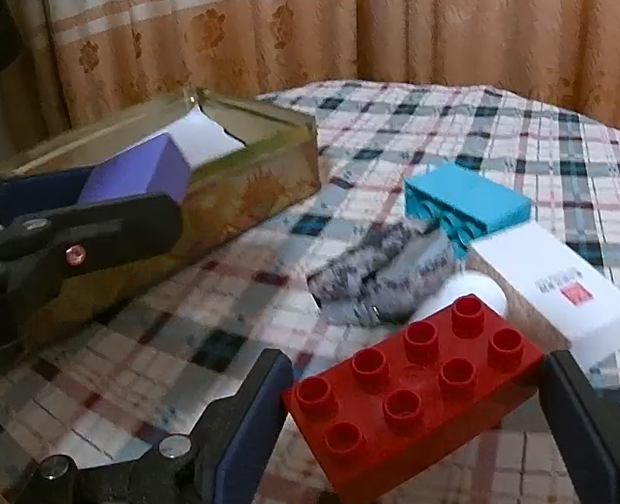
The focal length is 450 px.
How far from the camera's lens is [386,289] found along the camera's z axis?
7.11 inches

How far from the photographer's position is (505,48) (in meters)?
0.539

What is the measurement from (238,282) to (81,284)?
0.088 metres

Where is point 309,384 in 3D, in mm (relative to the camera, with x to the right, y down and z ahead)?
(-1, 32, 108)

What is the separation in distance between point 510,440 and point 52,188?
0.191 metres

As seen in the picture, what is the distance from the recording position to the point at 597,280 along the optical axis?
15.9 centimetres

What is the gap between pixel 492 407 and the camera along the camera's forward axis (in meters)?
0.100

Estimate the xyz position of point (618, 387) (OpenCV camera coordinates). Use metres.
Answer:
(0.117, 0.055, 0.138)

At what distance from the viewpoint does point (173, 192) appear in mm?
144

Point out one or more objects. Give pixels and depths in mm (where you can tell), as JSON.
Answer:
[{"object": "white bottle", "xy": [485, 287]}, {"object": "red brick", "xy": [416, 392], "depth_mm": 97}, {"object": "white box", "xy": [553, 295], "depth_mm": 158}, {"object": "teal brick", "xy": [468, 204], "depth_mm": 218}]

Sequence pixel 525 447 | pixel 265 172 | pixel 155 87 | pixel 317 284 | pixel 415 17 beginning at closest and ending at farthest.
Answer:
1. pixel 525 447
2. pixel 317 284
3. pixel 265 172
4. pixel 415 17
5. pixel 155 87

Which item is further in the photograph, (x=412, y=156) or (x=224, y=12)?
(x=224, y=12)

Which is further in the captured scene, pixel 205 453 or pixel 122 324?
pixel 122 324

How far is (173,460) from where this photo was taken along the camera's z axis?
0.076 m

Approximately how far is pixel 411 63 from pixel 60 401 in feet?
2.066

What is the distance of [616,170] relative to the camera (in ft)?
0.886

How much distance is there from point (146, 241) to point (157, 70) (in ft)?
2.901

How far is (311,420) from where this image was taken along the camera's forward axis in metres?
0.102
